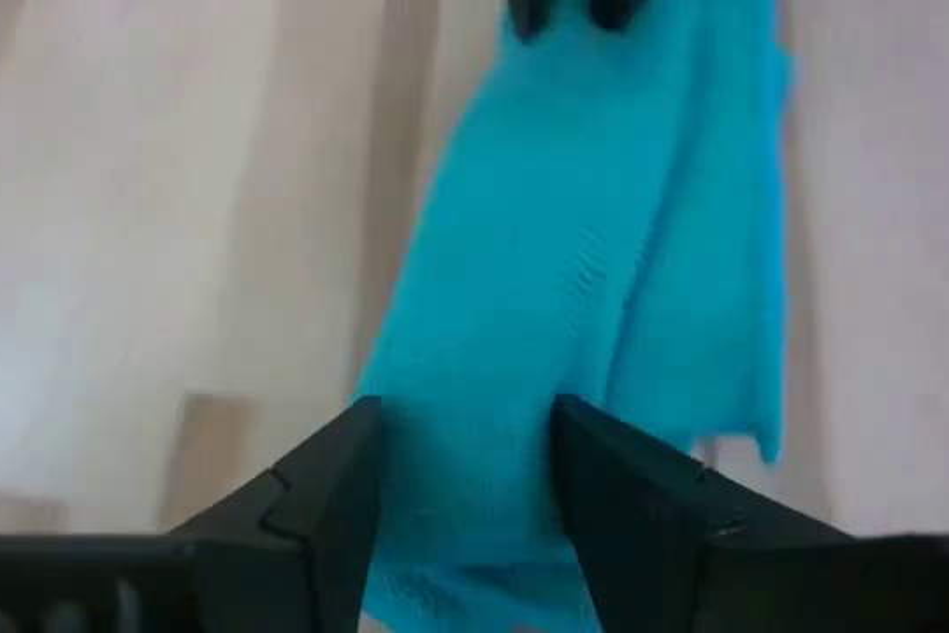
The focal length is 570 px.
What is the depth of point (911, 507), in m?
0.105
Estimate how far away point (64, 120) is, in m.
0.144
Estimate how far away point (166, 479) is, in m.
0.116
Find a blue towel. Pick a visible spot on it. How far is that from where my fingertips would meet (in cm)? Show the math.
Where the fingertips would meet: pixel (465, 416), depth: about 10.9 cm
Blue towel: pixel (591, 283), depth: about 11.7 cm
Ahead = object depth - fingertip depth = 11.7 - 10.9 = 0.8 cm
Right of the fingertips: about 2.7 cm
Down from the fingertips: about -2.6 cm
Straight-line distance = sqrt(ahead^2 + right^2 + down^2) = sqrt(0.8^2 + 2.7^2 + (-2.6)^2) = 3.8 cm
